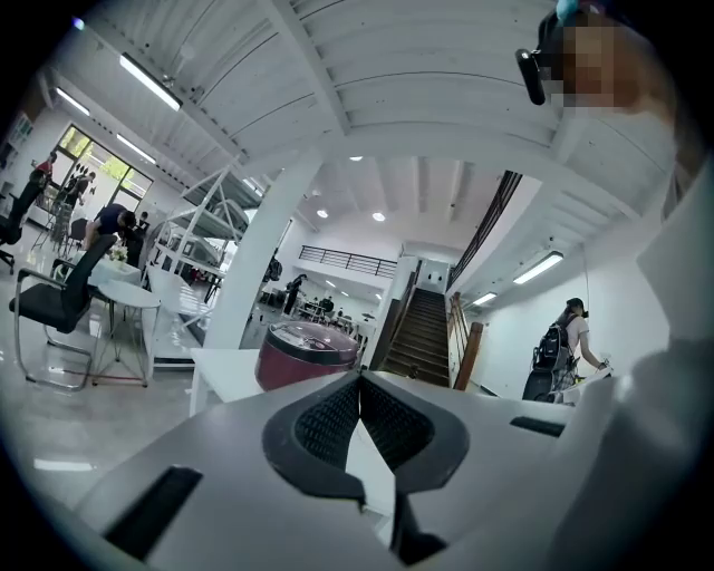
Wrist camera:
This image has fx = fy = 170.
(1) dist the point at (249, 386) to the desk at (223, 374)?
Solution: Straight line: 0.3 feet.
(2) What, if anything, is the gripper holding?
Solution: The gripper isn't holding anything.
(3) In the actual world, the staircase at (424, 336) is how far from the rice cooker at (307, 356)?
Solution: Roughly 12.7 feet in a straight line.
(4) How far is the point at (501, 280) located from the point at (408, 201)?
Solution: roughly 16.9 feet
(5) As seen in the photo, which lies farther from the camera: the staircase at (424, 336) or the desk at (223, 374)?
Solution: The staircase sits farther back.
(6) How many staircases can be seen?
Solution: There is one staircase.
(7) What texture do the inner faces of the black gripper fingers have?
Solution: A bumpy, grid-like texture
